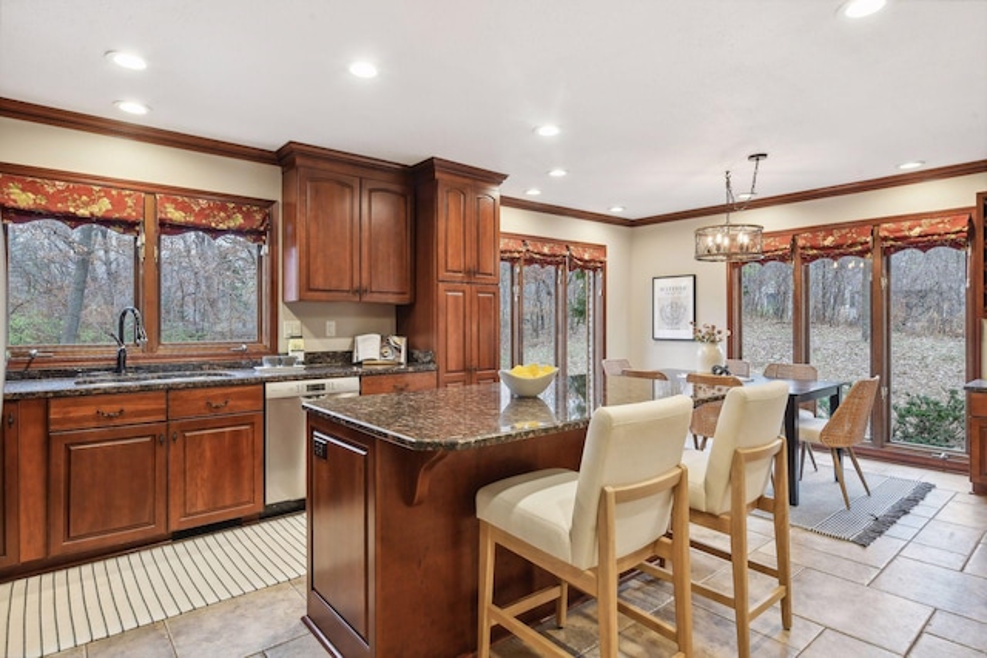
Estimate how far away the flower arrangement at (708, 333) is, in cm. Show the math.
Edge pixels: (691, 329), (731, 335)
Real size ~ 31.6 cm
Apparent size = sqrt((731 - 691)**2 + (335 - 329)**2) = 40 px
Focal length ~ 560 px
Distance = focal length * real size / apparent size = 560 * 31.6 / 40 = 442.4 cm
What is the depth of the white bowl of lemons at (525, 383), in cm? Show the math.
Edge pixels: (499, 376), (557, 373)
Real size ~ 25.0 cm
Apparent size = sqrt((557 - 499)**2 + (376 - 373)**2) = 58 px
Distance = focal length * real size / apparent size = 560 * 25.0 / 58 = 241.4 cm
